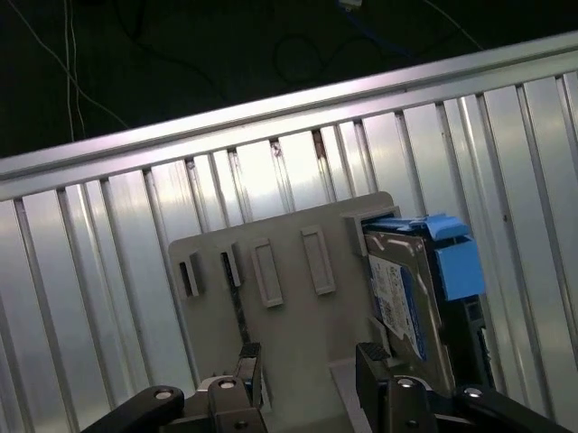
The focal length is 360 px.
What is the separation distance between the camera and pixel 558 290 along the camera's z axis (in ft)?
1.107

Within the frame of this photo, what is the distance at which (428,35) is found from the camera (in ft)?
3.730

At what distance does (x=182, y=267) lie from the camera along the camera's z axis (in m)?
0.303

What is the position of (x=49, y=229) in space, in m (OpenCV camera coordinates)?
(-0.217, 0.008, 0.324)

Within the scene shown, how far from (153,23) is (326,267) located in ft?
3.713

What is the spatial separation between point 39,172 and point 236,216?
0.611ft

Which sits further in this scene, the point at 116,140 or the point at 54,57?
the point at 54,57

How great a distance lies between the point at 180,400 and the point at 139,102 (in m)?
1.186

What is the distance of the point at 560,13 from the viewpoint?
1148 millimetres

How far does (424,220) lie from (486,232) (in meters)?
0.194

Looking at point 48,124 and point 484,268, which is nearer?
point 484,268

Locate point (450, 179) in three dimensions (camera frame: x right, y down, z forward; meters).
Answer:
(0.154, -0.039, 0.336)

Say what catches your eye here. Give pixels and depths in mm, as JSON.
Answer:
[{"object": "fixture", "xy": [281, 271], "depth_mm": 322}, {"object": "disk", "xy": [406, 302], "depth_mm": 222}]

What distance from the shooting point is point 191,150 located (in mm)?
328

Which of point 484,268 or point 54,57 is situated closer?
point 484,268

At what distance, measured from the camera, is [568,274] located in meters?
0.338

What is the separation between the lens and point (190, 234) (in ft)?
1.078

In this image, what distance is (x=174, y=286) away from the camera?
1.079ft
